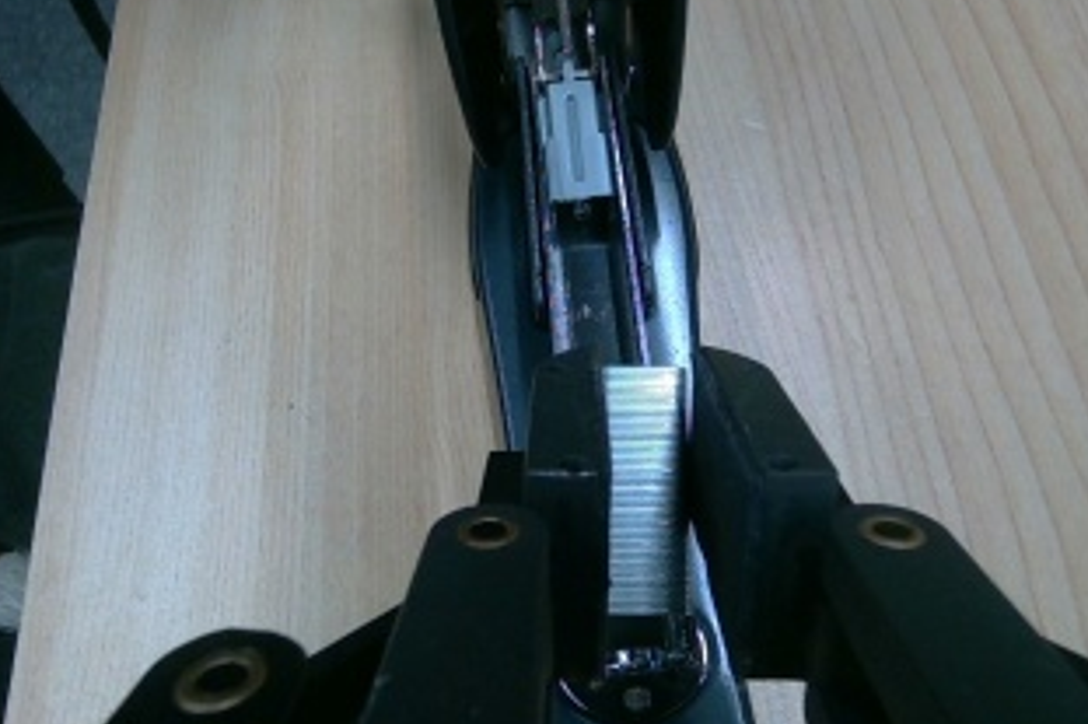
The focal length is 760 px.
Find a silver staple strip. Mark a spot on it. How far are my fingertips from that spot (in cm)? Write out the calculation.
Where the fingertips would meet: pixel (643, 407), depth ≈ 11.2 cm
Silver staple strip: pixel (641, 389), depth ≈ 10.0 cm
Forward = object depth - fingertip depth = 10.0 - 11.2 = -1.2 cm
Right of the fingertips ≈ -0.1 cm
Down from the fingertips ≈ -0.3 cm
Distance = sqrt(forward^2 + right^2 + down^2) = sqrt((-1.2)^2 + (-0.1)^2 + (-0.3)^2) = 1.2 cm
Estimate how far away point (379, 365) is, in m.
0.18
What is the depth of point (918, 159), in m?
0.20
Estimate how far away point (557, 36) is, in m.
0.16
